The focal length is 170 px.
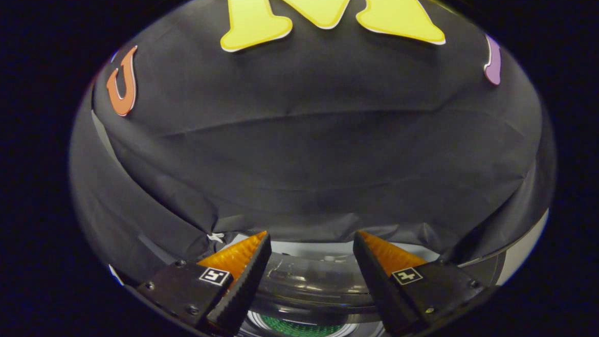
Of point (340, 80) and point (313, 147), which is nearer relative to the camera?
point (340, 80)

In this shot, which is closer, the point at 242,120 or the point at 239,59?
the point at 239,59

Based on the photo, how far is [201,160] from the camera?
0.458m

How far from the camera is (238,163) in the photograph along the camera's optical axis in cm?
45.0

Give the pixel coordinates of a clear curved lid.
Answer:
(310, 282)

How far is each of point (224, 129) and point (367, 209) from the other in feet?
1.845

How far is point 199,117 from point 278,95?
0.212m

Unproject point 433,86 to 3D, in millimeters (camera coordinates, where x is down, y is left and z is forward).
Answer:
(-190, -254, 197)

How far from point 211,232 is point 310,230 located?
737 mm

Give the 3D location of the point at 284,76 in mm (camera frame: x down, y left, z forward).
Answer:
(-185, 30, 245)

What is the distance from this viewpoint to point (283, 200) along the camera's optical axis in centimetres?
58.3

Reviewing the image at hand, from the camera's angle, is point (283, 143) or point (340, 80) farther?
point (283, 143)

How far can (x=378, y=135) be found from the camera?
1.063 feet

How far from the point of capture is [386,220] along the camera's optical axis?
0.614 metres

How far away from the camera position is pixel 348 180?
453mm

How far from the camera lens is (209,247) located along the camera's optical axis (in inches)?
37.12

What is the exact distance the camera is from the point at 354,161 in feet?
1.297

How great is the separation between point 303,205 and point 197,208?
65.6cm
